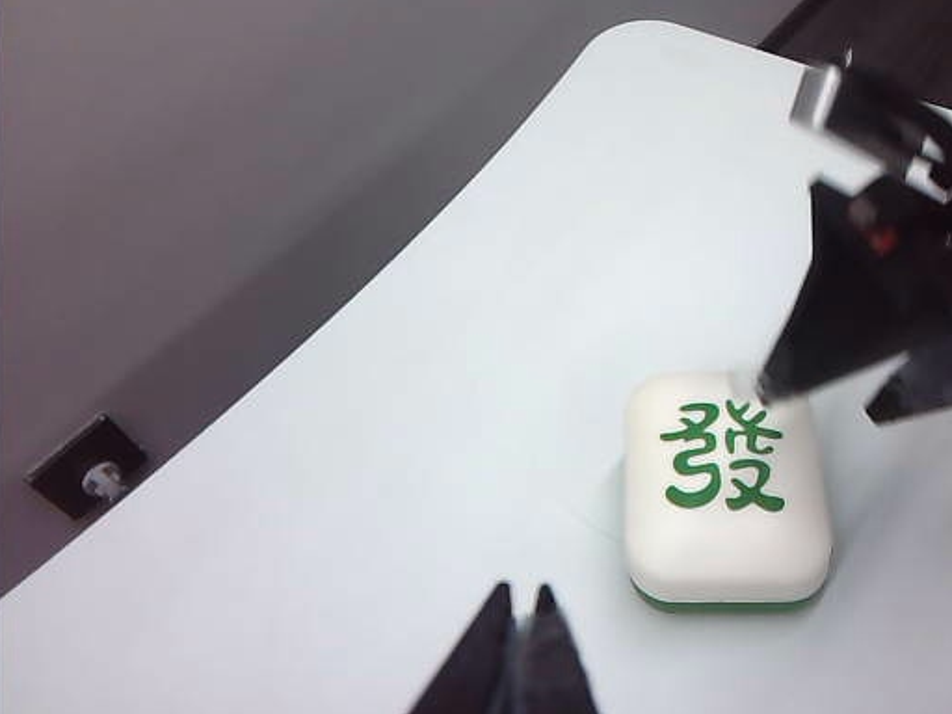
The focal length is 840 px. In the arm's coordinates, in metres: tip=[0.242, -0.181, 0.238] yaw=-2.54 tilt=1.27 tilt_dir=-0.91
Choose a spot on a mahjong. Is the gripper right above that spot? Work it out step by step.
Mahjong: pixel (720, 488)
Where the gripper would land: below the image
Gap right in the image ~ 0.018 m
Gap up in the image ~ 0.143 m
Image right, in the arm's axes = (cos(yaw), sin(yaw)) = (cos(-2.54), sin(-2.54)) = (-0.824, -0.566)
Image up, in the arm's axes = (-sin(yaw), cos(yaw)) = (0.566, -0.824)
Move = gap right * image right + gap up * image up = 0.018 * (-0.824, -0.566) + 0.143 * (0.566, -0.824) = (0.066, -0.128) m
Goal = tip + move = (0.242, -0.181) + (0.066, -0.128) = (0.308, -0.309) m
Length of the move = sqrt(0.066**2 + (-0.128)**2) = 0.144 m
Lined up (within 0.02 m)? 0.144 >= 0.02, so no
